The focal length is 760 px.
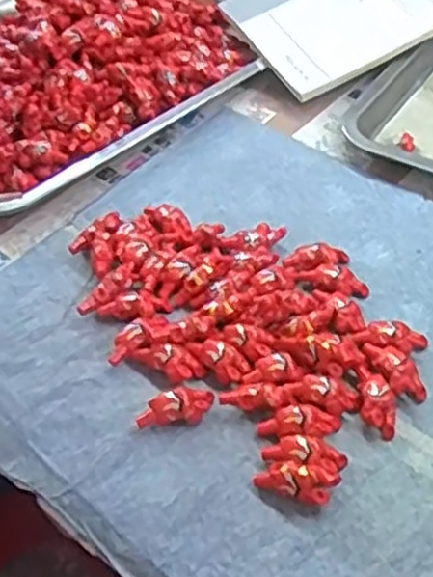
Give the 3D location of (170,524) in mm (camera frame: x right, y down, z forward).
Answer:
(-22, 117, 391)

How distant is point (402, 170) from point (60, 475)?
0.30 meters

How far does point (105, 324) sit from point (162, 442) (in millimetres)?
92

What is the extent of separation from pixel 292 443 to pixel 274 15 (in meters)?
0.39

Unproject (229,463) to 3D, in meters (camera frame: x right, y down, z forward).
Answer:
(0.007, 0.091, 0.404)

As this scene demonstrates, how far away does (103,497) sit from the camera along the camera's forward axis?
1.325ft

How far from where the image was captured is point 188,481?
402mm

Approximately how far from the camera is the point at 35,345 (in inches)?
18.68

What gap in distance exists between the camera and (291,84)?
59.3cm

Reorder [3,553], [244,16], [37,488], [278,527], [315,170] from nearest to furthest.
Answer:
1. [278,527]
2. [37,488]
3. [315,170]
4. [244,16]
5. [3,553]

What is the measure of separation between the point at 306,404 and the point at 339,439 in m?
0.03

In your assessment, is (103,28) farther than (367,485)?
Yes

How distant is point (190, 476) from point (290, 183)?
228 mm

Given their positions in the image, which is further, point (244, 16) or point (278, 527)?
point (244, 16)

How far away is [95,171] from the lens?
0.56m

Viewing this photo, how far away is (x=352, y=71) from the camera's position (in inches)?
23.13

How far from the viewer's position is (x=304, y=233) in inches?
19.75

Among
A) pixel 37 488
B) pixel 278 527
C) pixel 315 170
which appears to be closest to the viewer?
pixel 278 527

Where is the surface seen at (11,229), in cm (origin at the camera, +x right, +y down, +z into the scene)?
(-14.2, -4.2, 54.6)

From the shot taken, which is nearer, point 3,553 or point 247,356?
point 247,356

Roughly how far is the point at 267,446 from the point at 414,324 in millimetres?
116

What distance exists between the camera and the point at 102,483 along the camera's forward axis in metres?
0.41

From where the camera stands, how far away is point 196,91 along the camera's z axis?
596mm
